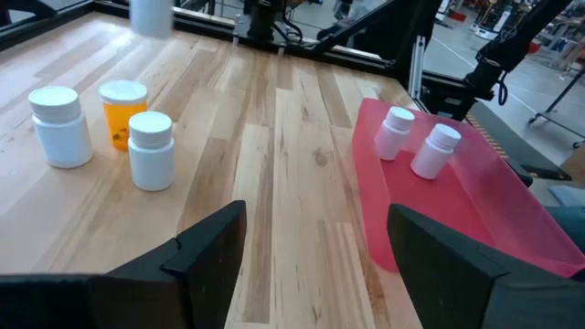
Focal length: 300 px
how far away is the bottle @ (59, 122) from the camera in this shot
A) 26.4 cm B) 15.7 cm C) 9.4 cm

A)

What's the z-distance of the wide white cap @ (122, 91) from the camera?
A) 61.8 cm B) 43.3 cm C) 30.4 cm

C)

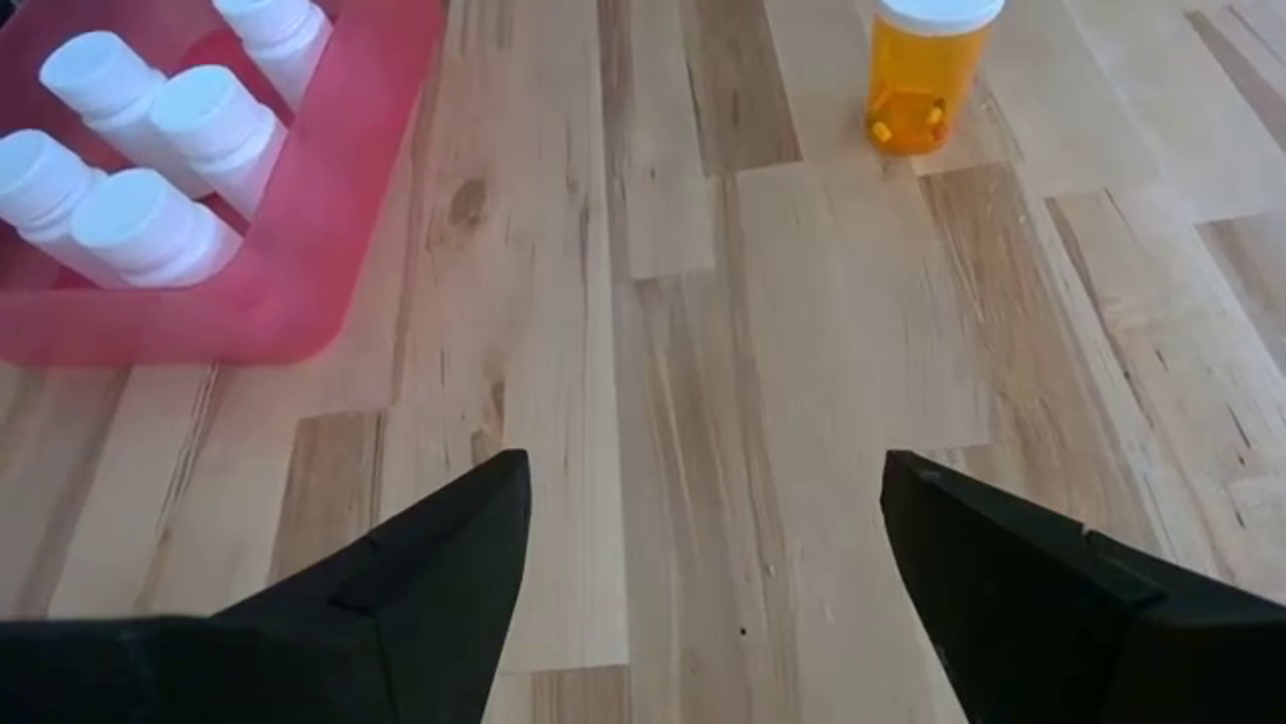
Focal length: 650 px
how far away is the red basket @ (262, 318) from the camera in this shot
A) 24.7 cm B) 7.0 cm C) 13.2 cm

A)

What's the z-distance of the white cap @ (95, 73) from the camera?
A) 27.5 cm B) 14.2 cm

A)

